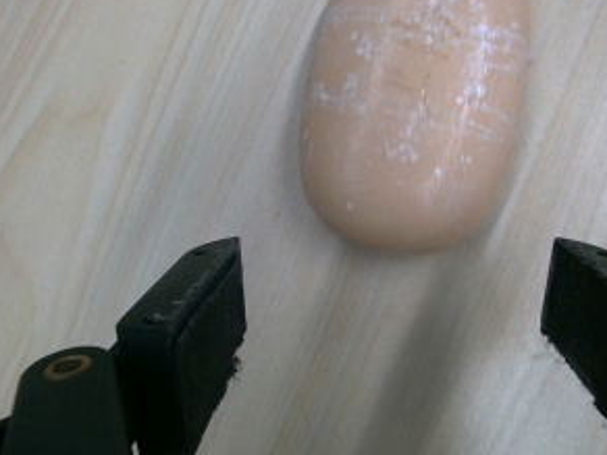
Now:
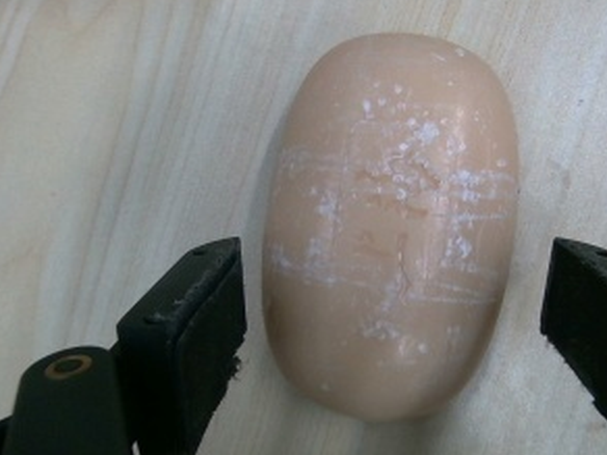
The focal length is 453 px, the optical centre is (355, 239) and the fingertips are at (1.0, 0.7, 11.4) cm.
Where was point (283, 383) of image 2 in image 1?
[310, 225]
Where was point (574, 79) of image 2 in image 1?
out of view
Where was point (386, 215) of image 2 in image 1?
[414, 57]
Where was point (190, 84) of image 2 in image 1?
out of view
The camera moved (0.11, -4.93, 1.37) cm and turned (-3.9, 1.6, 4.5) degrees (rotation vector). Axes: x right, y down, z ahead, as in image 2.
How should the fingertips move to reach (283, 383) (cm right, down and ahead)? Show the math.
Match in image 1: (310, 225)
Lens distortion: small
With the camera's turn undone = (310, 225) rotated by (3.9, -1.6, -4.5) degrees = (295, 198)
Shift in y = 198 − 383 = -185 px
Pixels from centre = 198 − 239 = -41 px
Depth = (focal length × move down − pixels from centre × move ahead) ÷ shift = (453 × (-4.93) − (-41) × 1.37) ÷ (-185) = (-2233.29 − (-56.17)) ÷ (-185) = -2177.12 ÷ (-185) = 11.8 cm
Right of the camera = (x − centre x) × depth ÷ focal length = (283 − 355) × 11.8 ÷ 453 = -1.9 cm
Down from the camera = (y − centre y) × depth ÷ focal length = (383 − 239) × 11.8 ÷ 453 = 3.8 cm
Offset = (right, down, depth) − fingertips = (-1.9, 3.8, 11.8) − (1.0, 0.7, 11.4) = (-2.9, 3.1, 0.4) cm
Between the fingers? no
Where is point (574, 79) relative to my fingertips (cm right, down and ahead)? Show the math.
Match in image 1: out of view, so can't triangulate
Depth by eye ≈ 12.2 cm
Right of the camera = (x − centre x) × depth ÷ focal length = (574 − 355) × 12.2 ÷ 453 = 5.9 cm
Down from the camera = (y − centre y) × depth ÷ focal length = (79 − 239) × 12.2 ÷ 453 = -4.3 cm
Offset = (right, down, depth) − fingertips = (5.9, -4.3, 12.2) − (1.0, 0.7, 11.4) = (4.9, -5.0, 0.8) cm
Between the fingers? no
